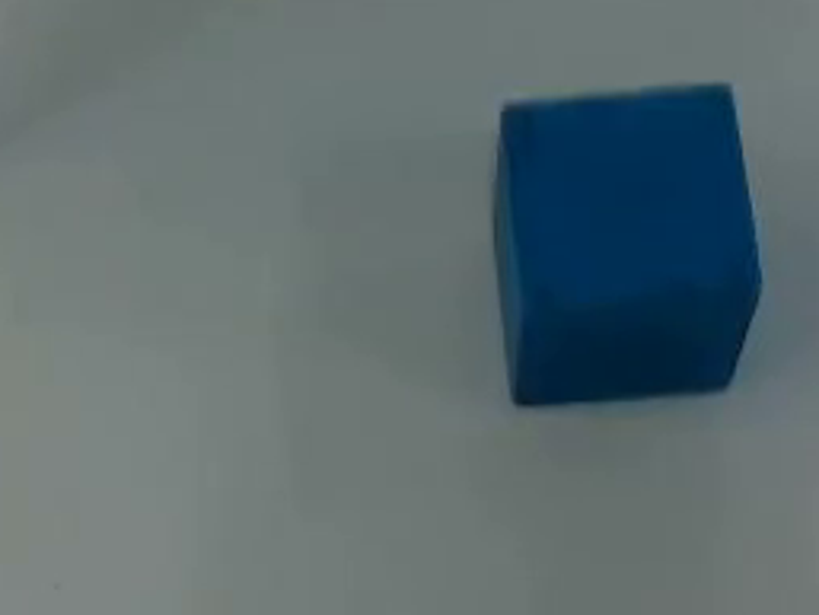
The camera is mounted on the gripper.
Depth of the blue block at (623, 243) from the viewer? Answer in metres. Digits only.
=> 0.397
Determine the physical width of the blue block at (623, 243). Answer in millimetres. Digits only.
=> 53
